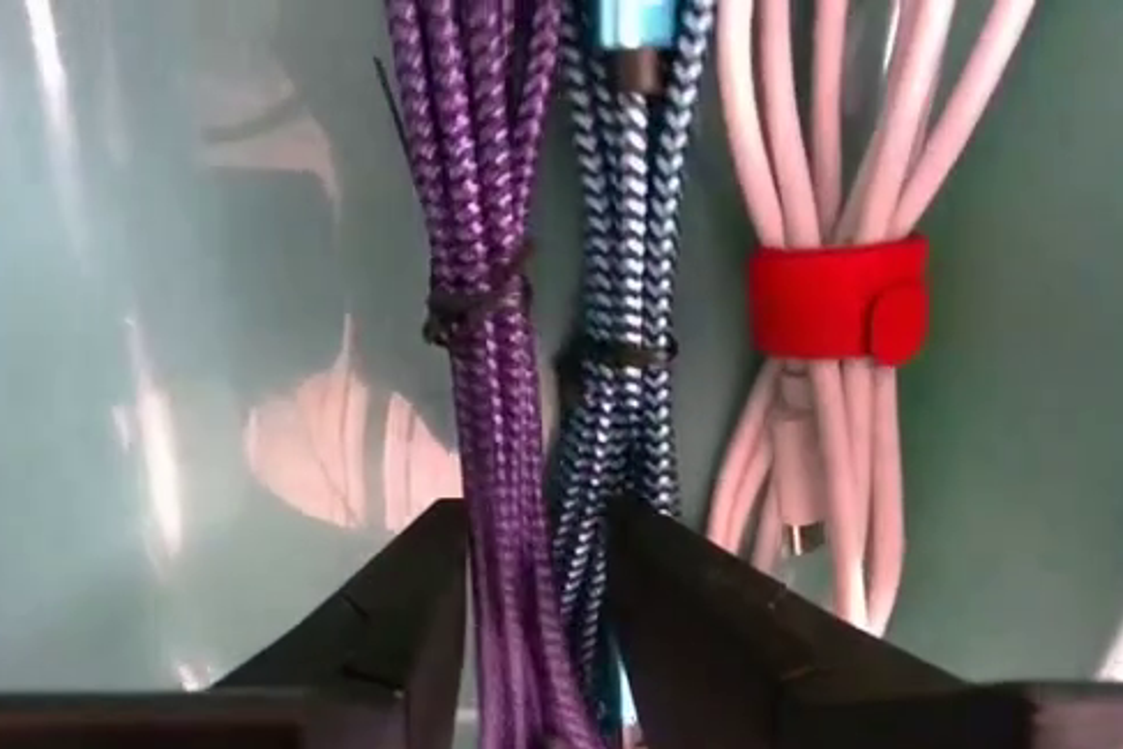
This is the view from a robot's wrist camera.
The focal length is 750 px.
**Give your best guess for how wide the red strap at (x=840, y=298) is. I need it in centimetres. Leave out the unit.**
1.3

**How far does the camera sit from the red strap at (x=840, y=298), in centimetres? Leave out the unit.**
8.7

